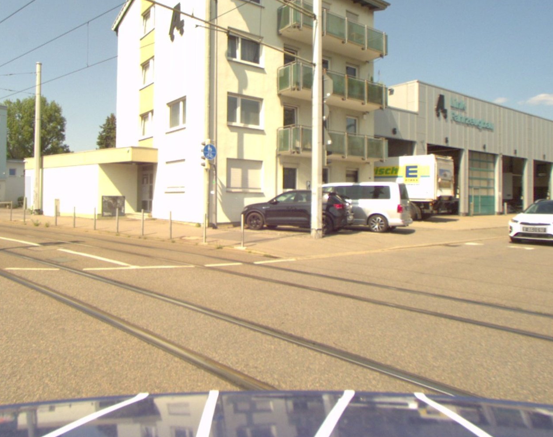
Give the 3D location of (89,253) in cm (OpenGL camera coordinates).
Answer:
(-508, -93, -1020)

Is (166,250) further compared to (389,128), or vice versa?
(389,128)

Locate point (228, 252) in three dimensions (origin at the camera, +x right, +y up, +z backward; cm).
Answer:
(-138, -92, -1102)

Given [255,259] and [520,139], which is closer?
[255,259]

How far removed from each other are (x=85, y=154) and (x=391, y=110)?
17482 mm

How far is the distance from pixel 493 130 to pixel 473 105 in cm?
353

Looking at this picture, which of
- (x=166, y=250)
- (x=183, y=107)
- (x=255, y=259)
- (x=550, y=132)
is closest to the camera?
(x=255, y=259)

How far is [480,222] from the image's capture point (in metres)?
26.2

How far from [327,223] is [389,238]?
2550 millimetres

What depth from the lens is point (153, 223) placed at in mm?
18246

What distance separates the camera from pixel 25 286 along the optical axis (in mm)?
6355

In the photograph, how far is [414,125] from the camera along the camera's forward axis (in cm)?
2589

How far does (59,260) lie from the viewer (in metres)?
8.80

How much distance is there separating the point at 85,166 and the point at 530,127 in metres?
36.3

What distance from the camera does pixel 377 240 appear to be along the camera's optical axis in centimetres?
1484

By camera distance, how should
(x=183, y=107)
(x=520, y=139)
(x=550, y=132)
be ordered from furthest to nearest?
(x=550, y=132) → (x=520, y=139) → (x=183, y=107)

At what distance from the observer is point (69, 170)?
67.3 feet

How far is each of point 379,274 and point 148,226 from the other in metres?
11.1

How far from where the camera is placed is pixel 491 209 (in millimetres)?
33579

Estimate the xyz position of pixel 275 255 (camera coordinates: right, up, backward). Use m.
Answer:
(-0.11, -0.96, -10.97)

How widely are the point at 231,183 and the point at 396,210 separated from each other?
6465 mm

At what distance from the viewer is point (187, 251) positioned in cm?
1124
